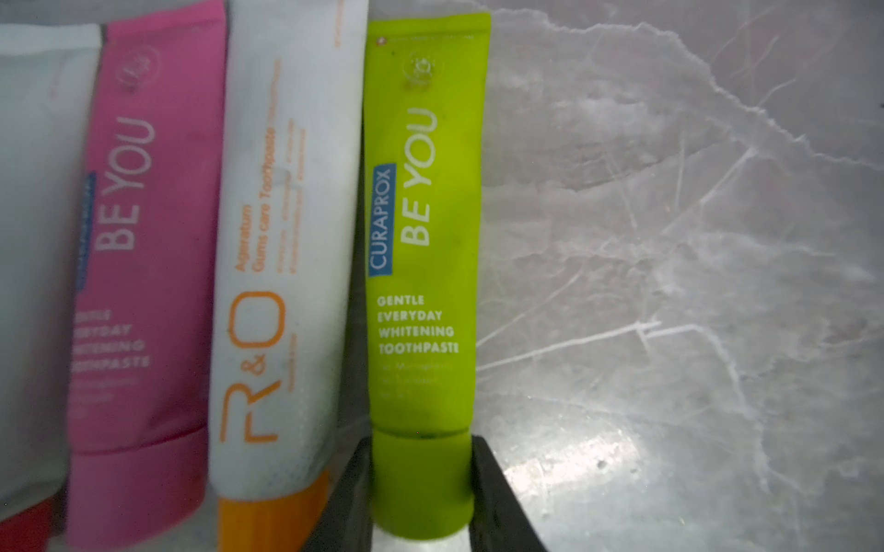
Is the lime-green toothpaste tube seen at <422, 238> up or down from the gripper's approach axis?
Up.
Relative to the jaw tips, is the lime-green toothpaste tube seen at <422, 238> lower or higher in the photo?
Higher.
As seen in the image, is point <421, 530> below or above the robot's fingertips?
Below.
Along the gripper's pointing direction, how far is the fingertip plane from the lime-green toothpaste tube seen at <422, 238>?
About 1.9 centimeters.
